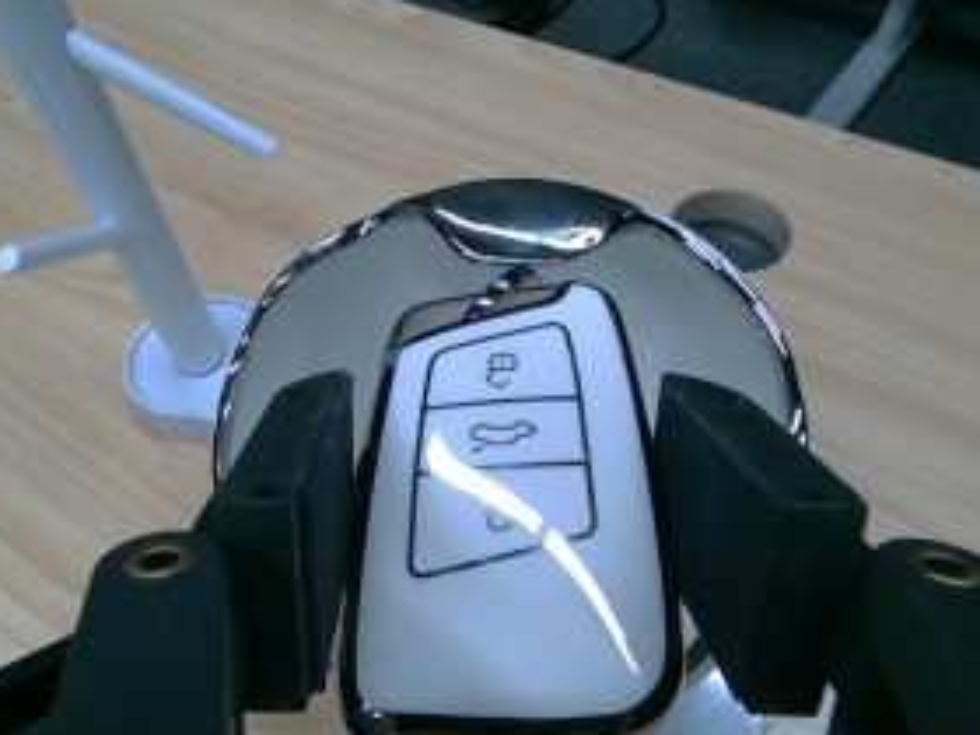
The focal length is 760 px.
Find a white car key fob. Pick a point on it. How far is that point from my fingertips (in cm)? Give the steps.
Where the fingertips would meet: at (503, 453), depth ≈ 11.2 cm
White car key fob: at (512, 621), depth ≈ 8.5 cm
Ahead = object depth - fingertip depth = 8.5 - 11.2 = -2.7 cm
Right of the fingertips ≈ -0.1 cm
Down from the fingertips ≈ 1.7 cm
Distance = sqrt(ahead^2 + right^2 + down^2) = sqrt((-2.7)^2 + (-0.1)^2 + 1.7^2) = 3.2 cm
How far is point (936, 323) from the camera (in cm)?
28.5
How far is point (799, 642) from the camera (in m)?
0.076
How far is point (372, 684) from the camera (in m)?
0.083
